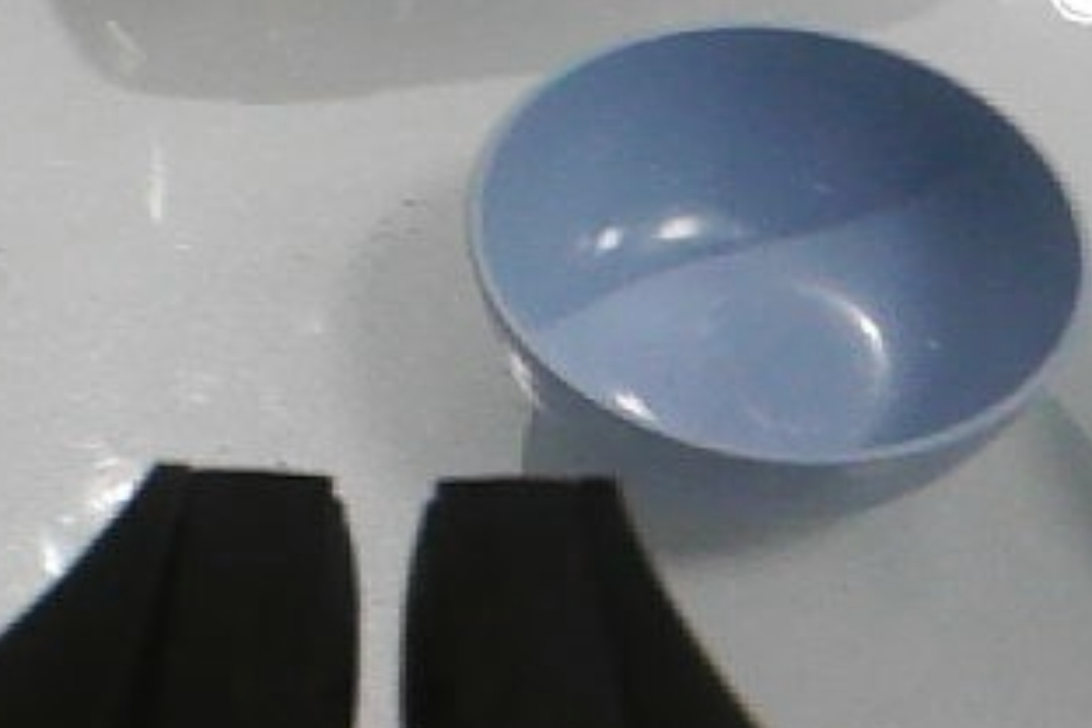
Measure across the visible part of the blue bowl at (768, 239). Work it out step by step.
Physical size ≈ 13.1 cm
Edge pixels: (478, 186), (1075, 306)
Size in pixels = sqrt((1075 - 478)^2 + (306 - 186)^2) = 609 px
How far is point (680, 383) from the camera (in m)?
0.416
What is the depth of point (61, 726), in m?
0.081
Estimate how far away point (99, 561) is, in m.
0.099
